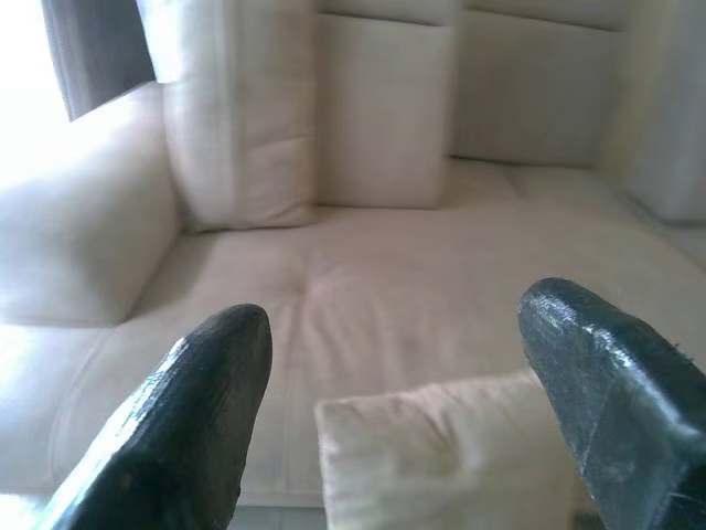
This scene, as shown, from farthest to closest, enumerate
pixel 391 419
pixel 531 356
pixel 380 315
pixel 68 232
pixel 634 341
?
pixel 380 315 → pixel 68 232 → pixel 391 419 → pixel 531 356 → pixel 634 341

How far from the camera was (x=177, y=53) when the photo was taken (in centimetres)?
84.5

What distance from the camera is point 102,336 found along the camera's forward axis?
2.229ft

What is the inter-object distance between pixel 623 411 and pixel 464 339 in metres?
0.67

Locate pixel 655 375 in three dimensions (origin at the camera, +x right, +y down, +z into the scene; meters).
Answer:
(0.042, 0.015, 0.062)

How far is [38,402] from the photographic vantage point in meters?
0.59

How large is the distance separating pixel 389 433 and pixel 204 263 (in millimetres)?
552

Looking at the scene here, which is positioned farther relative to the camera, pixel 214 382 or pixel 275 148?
pixel 275 148

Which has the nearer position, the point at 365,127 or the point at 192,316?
the point at 192,316

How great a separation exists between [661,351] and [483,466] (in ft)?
1.31

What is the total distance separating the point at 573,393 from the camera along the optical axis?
0.263 feet

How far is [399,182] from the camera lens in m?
1.03

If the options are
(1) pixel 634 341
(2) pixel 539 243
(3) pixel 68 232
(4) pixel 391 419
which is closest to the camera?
(1) pixel 634 341

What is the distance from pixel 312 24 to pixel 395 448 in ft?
2.70

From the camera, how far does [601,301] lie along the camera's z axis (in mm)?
83

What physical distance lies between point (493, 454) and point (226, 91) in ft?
2.50

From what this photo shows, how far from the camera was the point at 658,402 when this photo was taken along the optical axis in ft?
0.20

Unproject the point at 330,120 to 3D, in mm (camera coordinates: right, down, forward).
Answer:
(-51, -328, 975)

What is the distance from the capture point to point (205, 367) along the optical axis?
70 mm

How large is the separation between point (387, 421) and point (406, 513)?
0.08 metres

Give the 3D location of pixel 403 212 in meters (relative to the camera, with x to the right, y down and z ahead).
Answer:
(0.115, -0.135, 1.041)

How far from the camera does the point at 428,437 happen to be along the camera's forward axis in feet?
1.39

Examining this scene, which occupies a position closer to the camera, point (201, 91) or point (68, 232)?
point (68, 232)
